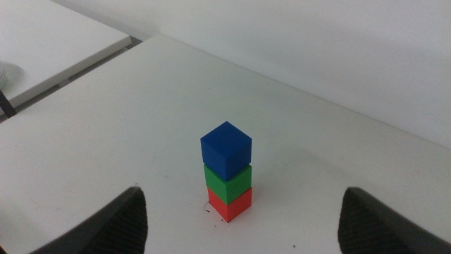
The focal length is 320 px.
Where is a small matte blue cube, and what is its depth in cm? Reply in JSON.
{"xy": [226, 144], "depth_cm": 41.4}
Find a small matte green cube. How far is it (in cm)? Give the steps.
Location: (227, 190)
Endpoints: (206, 184), (250, 185)
Size in pixels = √((250 − 206)² + (185 − 184)²) = 44 px
True size ≈ 6.5 cm
Distance = focal length × true size / size in pixels = 320 × 6.5 / 44 = 47.3 cm
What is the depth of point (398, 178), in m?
0.573
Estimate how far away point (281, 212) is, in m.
0.520
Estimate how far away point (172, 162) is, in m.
0.594
